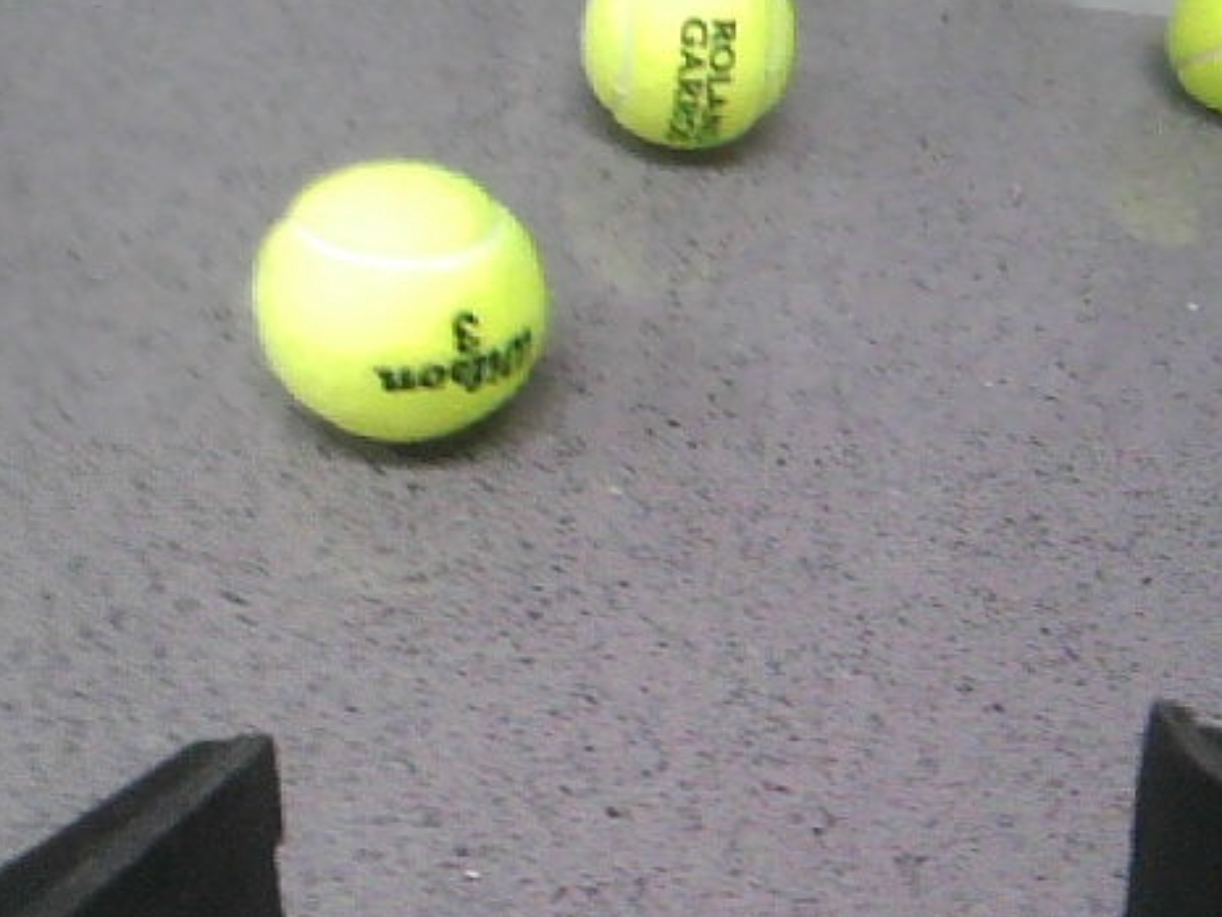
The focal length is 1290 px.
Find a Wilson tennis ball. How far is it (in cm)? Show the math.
Pixel: (400, 306)
Edges: (253, 302), (545, 302)
Span in the image = 545 − 253 = 292 px
True span ≈ 6.6 cm
Depth = focal length × true span / span in the image = 1290 × 6.6 / 292 = 29.2 cm
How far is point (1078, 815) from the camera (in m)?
0.293
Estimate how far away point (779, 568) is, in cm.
32.5
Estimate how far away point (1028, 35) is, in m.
0.527
